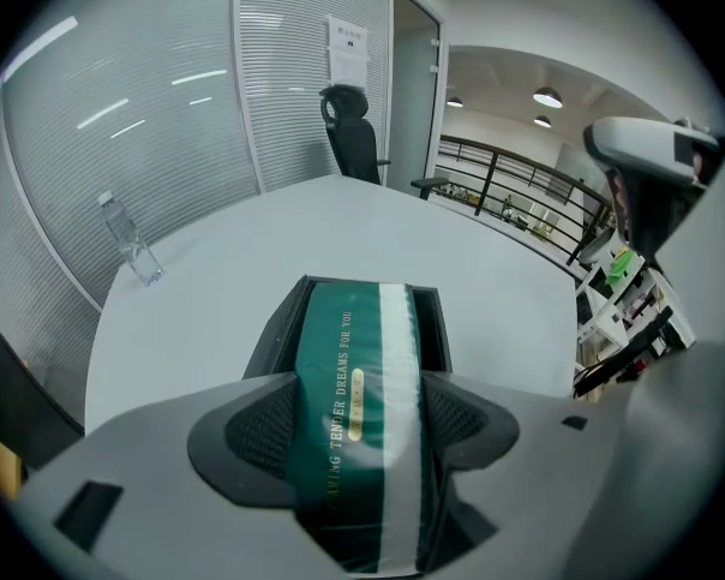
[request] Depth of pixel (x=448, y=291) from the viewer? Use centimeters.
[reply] Around 28.0 cm
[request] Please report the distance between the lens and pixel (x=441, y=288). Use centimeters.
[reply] Around 28.4 cm
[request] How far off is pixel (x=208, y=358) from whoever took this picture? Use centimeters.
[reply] Around 18.8 cm
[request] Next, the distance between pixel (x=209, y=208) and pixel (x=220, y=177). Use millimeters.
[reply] Around 162 mm
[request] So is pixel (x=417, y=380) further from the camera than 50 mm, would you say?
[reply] Yes
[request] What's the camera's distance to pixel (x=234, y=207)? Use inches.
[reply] Around 21.2 in
